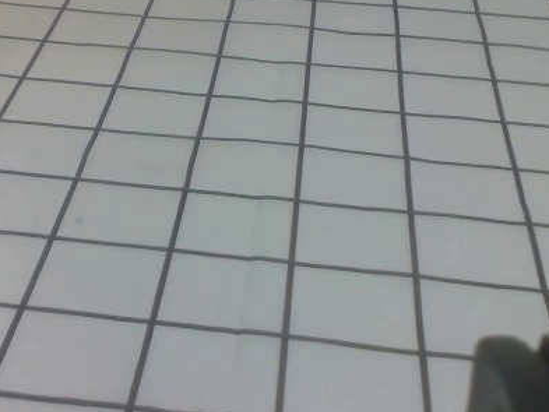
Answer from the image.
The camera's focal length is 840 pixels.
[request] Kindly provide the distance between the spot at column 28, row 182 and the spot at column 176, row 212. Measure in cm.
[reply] 7 cm
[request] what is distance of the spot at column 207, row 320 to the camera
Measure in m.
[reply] 0.30 m
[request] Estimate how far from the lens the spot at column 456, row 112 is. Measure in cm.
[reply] 43 cm
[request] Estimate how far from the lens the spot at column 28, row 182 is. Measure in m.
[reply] 0.36 m
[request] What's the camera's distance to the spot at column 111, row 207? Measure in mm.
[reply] 349 mm
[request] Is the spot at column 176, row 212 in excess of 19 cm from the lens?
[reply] yep
